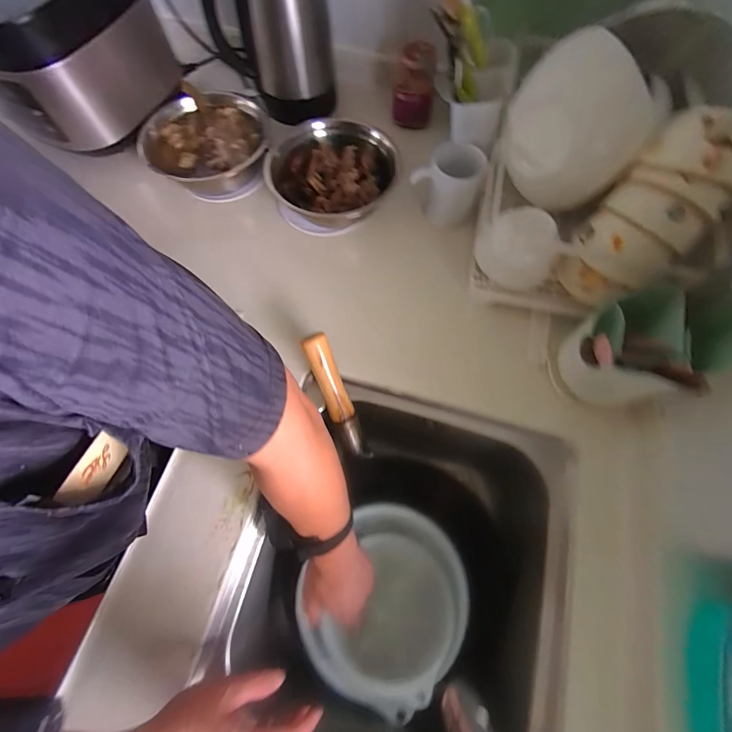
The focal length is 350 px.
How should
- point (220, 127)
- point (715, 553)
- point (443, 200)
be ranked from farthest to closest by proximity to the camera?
point (220, 127) → point (443, 200) → point (715, 553)

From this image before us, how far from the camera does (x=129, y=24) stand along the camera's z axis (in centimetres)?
60.4

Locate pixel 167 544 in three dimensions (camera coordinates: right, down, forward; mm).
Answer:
(-244, 219, 427)

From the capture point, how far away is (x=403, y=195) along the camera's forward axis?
555 mm

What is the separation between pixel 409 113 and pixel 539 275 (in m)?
0.423

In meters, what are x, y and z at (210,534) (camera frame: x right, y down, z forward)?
(-0.192, 0.208, 0.430)

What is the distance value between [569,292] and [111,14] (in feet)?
2.517

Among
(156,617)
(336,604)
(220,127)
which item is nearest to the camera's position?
(156,617)

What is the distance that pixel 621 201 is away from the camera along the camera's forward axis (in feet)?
1.355

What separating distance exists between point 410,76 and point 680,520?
74.7 centimetres

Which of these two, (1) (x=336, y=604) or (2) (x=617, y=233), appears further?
(1) (x=336, y=604)

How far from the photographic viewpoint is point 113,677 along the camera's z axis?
0.390 metres

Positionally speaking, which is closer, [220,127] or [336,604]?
[336,604]

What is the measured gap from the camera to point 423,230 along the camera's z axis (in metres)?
0.565

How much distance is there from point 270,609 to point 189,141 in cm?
75.2

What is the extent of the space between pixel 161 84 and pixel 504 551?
1.043 metres

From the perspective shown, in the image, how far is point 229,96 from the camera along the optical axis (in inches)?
24.06

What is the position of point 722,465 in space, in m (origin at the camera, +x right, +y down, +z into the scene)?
(0.372, 0.104, 0.363)

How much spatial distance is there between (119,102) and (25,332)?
2.778 feet

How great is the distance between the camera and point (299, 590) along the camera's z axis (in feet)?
1.633

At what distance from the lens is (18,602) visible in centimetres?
24.5

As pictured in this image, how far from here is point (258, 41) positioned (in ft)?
1.886

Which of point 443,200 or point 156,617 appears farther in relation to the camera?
point 443,200
